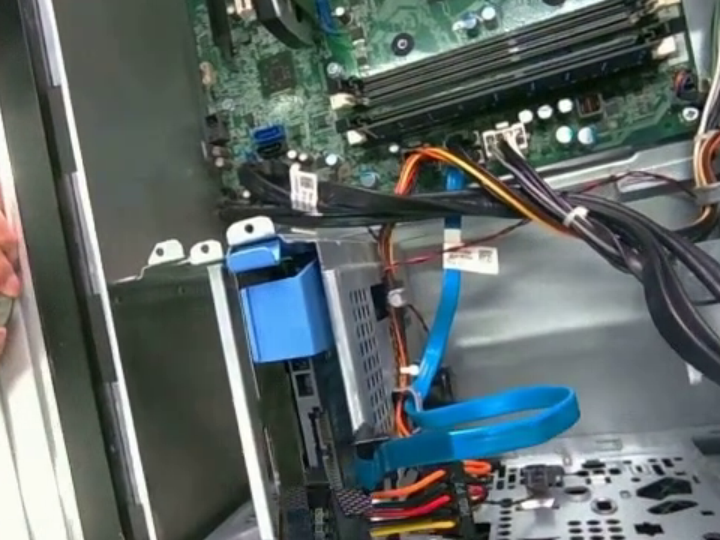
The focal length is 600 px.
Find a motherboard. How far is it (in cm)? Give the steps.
Pixel: (362, 39)
Edges: (199, 58), (685, 38)
Size in the image = √((685 - 199)² + (58 - 38)²) = 486 px
True size ≈ 25.2 cm
Distance = focal length × true size / size in the image = 600 × 25.2 / 486 = 31.1 cm
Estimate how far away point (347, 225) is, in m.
0.273
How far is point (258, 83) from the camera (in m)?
0.347
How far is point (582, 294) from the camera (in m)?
0.306
